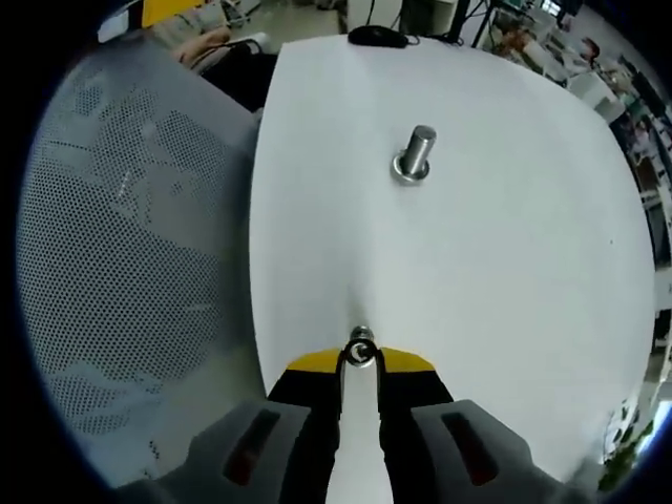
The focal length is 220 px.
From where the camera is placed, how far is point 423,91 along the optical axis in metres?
0.25

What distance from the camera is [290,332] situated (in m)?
0.19

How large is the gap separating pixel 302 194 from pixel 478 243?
0.611 feet

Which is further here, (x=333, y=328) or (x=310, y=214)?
(x=310, y=214)

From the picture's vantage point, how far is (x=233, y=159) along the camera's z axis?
22.0cm

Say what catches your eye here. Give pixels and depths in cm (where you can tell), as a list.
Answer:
- stud (415,154): 17.4 cm
- white tabletop (504,263): 19.9 cm
- washer (360,351): 12.6 cm
- black mouse (372,35)

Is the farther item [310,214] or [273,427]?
[310,214]

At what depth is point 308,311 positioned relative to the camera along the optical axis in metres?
0.19

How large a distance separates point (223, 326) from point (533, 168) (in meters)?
0.45

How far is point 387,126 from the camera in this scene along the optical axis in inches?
9.16

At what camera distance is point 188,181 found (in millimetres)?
168

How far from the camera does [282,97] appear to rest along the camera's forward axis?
24.8 centimetres

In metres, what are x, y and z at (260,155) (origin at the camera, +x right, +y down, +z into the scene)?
(-0.104, -0.111, 0.225)

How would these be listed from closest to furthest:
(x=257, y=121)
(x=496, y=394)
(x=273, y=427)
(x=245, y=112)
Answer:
(x=273, y=427) < (x=496, y=394) < (x=245, y=112) < (x=257, y=121)

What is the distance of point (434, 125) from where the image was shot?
0.770 ft

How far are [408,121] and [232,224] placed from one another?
244 millimetres

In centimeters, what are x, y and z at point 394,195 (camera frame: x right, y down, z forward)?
(4.3, -5.6, 21.3)

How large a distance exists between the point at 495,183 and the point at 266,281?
10.91 inches
